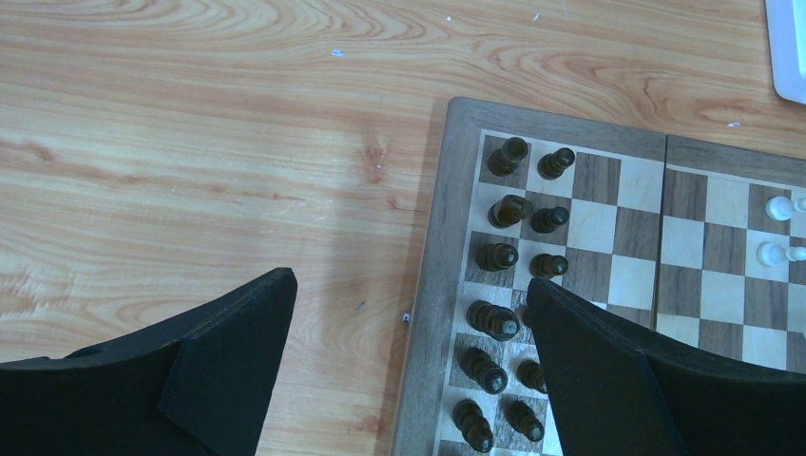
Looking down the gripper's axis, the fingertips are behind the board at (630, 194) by ten centimetres.
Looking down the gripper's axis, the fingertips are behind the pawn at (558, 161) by ten centimetres.
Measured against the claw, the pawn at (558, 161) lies right.
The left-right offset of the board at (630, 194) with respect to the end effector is fourteen centimetres right.
